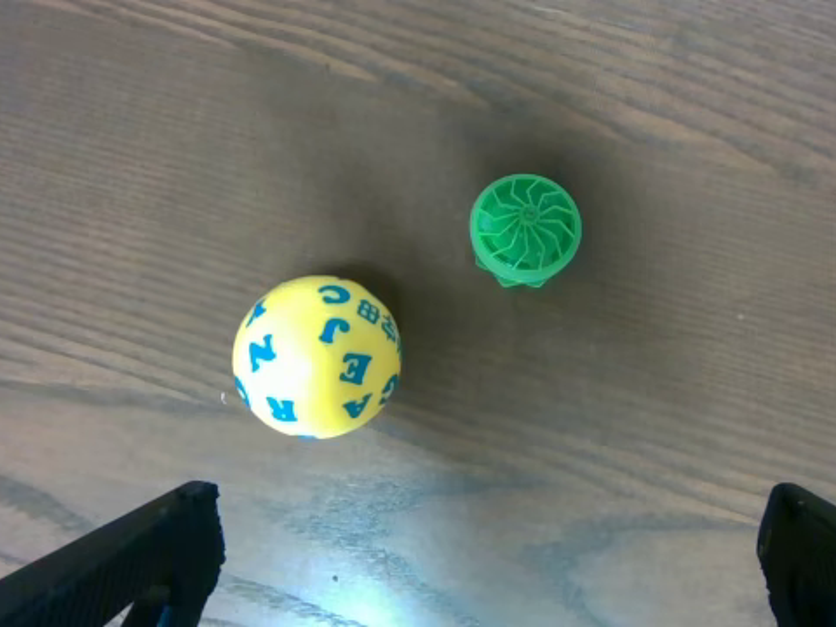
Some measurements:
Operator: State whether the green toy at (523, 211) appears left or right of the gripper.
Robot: Right.
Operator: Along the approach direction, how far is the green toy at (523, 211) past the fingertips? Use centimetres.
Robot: 18.2 cm.
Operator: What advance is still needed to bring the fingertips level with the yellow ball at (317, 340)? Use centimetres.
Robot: 10.8 cm.
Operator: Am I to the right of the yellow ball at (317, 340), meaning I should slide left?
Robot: Yes.
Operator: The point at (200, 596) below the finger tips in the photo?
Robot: Yes.
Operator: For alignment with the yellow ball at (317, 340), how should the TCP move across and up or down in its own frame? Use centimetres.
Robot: Left: 5.9 cm, down: 2.6 cm.
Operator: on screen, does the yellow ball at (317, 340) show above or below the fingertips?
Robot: Above.
